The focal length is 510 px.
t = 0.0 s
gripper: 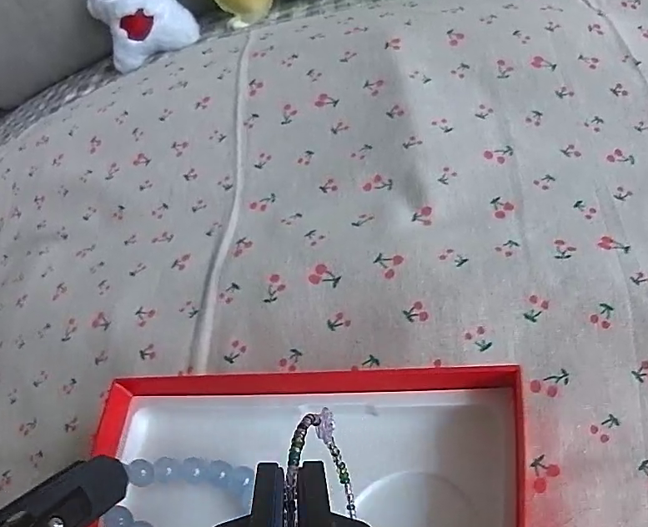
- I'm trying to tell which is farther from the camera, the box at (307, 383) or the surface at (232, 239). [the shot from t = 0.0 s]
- The surface at (232, 239).
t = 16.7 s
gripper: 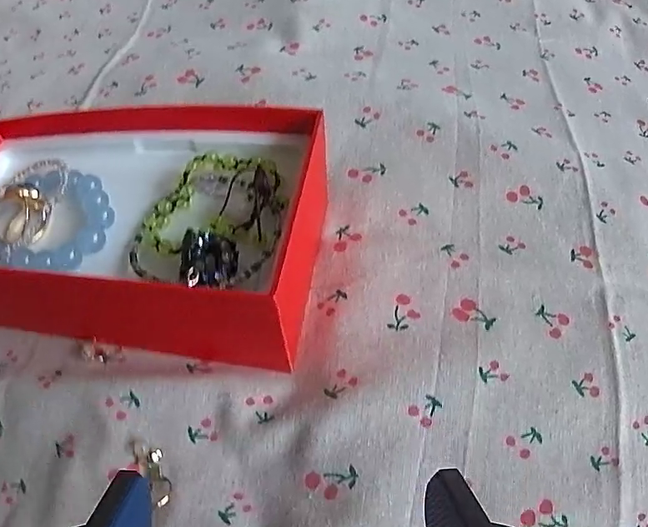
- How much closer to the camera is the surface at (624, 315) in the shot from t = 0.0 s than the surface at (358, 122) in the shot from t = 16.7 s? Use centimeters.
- 5.8 centimeters.
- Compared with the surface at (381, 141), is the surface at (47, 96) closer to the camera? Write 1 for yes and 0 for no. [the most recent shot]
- 0
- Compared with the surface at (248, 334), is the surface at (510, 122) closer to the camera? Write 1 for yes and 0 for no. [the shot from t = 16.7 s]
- 0
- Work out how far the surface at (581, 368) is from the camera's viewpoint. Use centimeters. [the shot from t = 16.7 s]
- 18.6 centimeters.
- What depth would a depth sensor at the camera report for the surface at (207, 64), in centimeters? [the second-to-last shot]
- 43.7 centimeters.
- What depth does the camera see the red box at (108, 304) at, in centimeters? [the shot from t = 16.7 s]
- 17.6 centimeters.
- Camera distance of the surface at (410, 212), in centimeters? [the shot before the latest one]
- 29.8 centimeters.
